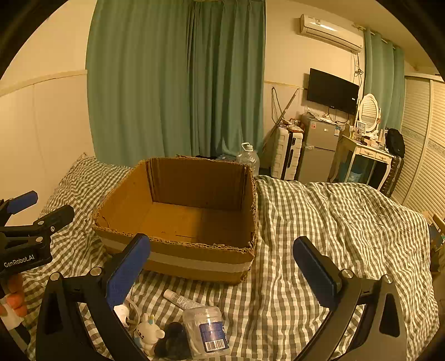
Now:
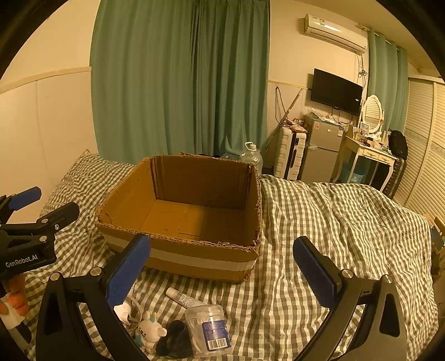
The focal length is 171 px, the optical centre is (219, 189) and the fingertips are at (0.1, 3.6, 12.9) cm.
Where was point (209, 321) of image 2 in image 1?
[206, 323]
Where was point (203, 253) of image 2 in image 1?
[199, 255]
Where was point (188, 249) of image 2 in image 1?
[185, 251]
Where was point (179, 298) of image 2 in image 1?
[177, 300]
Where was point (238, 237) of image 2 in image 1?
[235, 238]
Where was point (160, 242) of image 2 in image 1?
[156, 245]
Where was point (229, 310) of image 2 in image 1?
[226, 312]
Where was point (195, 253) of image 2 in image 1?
[191, 255]
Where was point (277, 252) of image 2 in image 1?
[274, 253]
